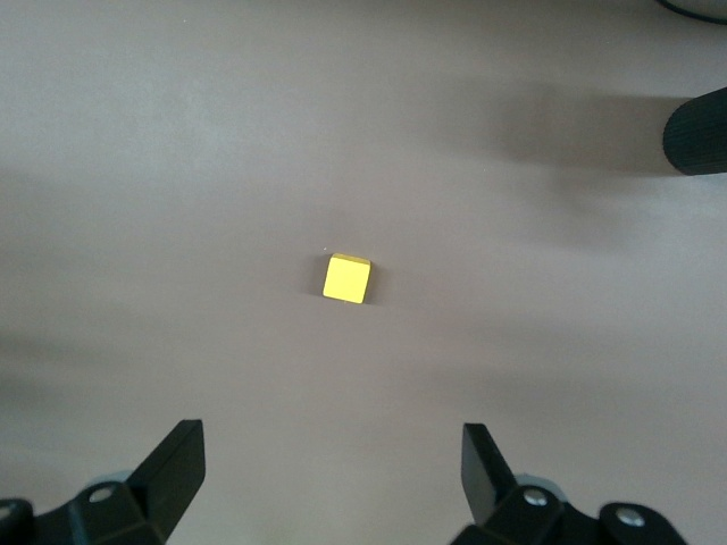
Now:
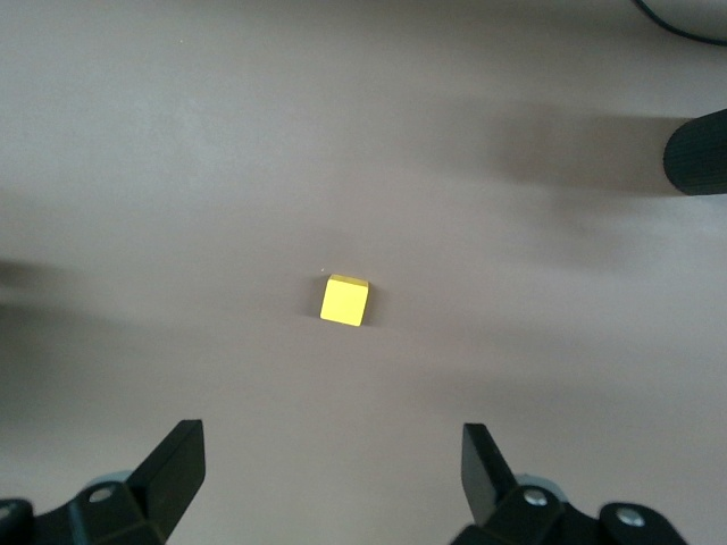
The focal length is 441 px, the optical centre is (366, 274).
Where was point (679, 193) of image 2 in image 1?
[678, 173]
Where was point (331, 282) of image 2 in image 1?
[333, 260]
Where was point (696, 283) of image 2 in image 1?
[694, 262]
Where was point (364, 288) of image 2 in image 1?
[366, 267]
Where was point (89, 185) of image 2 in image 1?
[94, 165]
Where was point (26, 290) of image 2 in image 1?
[34, 269]
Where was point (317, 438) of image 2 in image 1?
[320, 415]
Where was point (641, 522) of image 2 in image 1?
on the gripper
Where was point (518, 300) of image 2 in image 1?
[518, 279]
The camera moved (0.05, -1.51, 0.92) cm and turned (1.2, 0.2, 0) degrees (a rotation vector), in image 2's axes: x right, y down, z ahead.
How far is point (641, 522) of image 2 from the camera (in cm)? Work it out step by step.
Same point in image 1: it moves with the camera, so can't triangulate
Depth by eye ≈ 9.3 cm
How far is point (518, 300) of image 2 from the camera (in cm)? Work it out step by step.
Same point in image 1: (518, 279)
Lens distortion: small
Without the rotation = (518, 279) rotated by (-1.2, -0.2, 0) degrees = (516, 288)
Parallax in y = 288 − 300 = -12 px
Pixels from centre = 288 − 274 = 14 px
Depth = (focal length × move down − pixels from centre × move ahead) / parallax = (441 × (-1.51) − 14 × 0.92) / (-12) = (-665.91 − 12.88) / (-12) = -678.79 / (-12) = 56.6 cm
